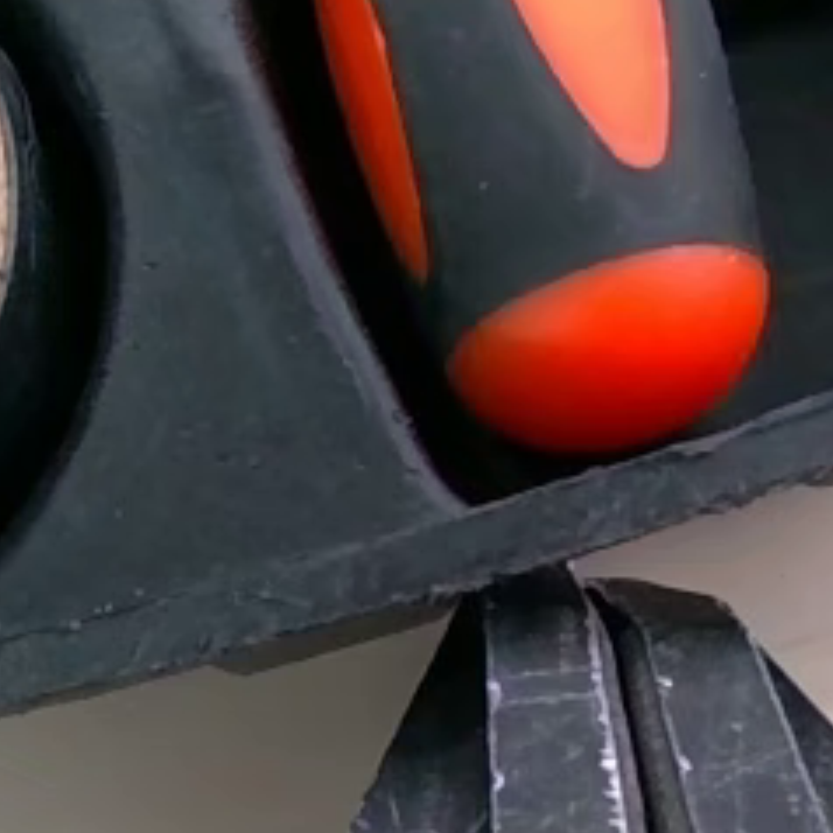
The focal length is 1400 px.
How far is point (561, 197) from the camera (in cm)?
9.4
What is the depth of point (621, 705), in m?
0.078
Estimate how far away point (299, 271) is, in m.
0.099
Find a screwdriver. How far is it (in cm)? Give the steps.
Pixel: (516, 19)
Opposite edges: (348, 119), (716, 34)
Size in pixels = sqrt((716 - 348)^2 + (119 - 34)^2) = 378 px
Physical size: about 2.7 cm
Depth = focal length * physical size / size in pixels = 1400 * 2.7 / 378 = 10.0 cm
